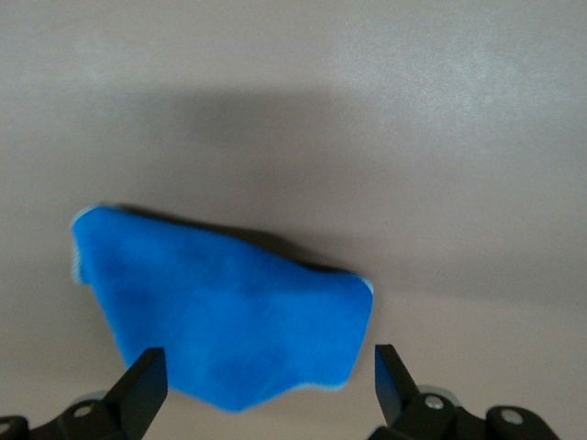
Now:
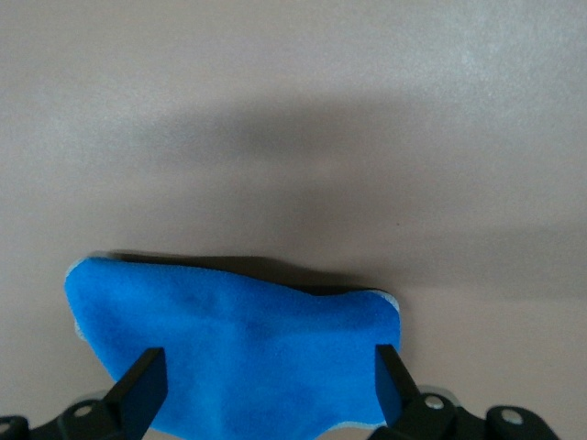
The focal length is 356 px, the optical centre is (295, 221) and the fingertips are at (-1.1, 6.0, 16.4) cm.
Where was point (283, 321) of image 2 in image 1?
[281, 288]
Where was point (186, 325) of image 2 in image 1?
[189, 282]
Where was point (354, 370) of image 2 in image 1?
[328, 339]
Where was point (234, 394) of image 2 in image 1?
[222, 347]
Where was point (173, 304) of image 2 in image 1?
[181, 261]
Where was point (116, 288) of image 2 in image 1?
[128, 238]
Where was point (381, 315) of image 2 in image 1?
[359, 296]
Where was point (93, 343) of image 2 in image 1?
[96, 285]
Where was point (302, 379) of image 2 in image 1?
[281, 341]
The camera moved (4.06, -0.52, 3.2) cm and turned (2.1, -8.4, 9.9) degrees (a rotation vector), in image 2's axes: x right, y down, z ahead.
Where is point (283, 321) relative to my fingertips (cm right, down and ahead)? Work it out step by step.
In image 1: (281, 288)
Lens distortion: small
Corrected for the turn = (281, 288) rotated by (-2.1, 8.4, -9.9) degrees = (346, 299)
Shift in x = 346 − 283 = 63 px
Pixels from centre = 346 − 295 = 51 px
Depth = (focal length × move right − pixels from centre × move ahead) ÷ shift = (356 × 4.06 − 51 × 3.2) ÷ 63 = (1445.36 − 163.2) ÷ 63 = 1282.16 ÷ 63 = 20.4 cm
Right of the camera = (x − centre x) × depth ÷ focal length = (283 − 295) × 20.4 ÷ 356 = -0.7 cm
Down from the camera = (y − centre y) × depth ÷ focal length = (321 − 221) × 20.4 ÷ 356 = 5.7 cm
From the fingertips = (right, down, depth) − fingertips = (-0.7, 5.7, 20.4) − (-1.1, 6.0, 16.4) = (0.4, -0.3, 4.0) cm
Between the fingers? no
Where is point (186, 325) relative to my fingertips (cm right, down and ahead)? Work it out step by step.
In image 1: (189, 282)
Lens distortion: small
Corrected for the turn = (189, 282) rotated by (-2.1, 8.4, -9.9) degrees = (256, 306)
Shift in x = 256 − 186 = 70 px
Pixels from centre = 256 − 295 = -39 px
Depth = (focal length × move right − pixels from centre × move ahead) ÷ shift = (356 × 4.06 − (-39) × 3.2) ÷ 70 = (1445.36 − (-124.8)) ÷ 70 = 1570.16 ÷ 70 = 22.4 cm
Right of the camera = (x − centre x) × depth ÷ focal length = (186 − 295) × 22.4 ÷ 356 = -6.9 cm
Down from the camera = (y − centre y) × depth ÷ focal length = (325 − 221) × 22.4 ÷ 356 = 6.5 cm
From the fingertips = (right, down, depth) − fingertips = (-6.9, 6.5, 22.4) − (-1.1, 6.0, 16.4) = (-5.8, 0.5, 6.0) cm
Between the fingers? no
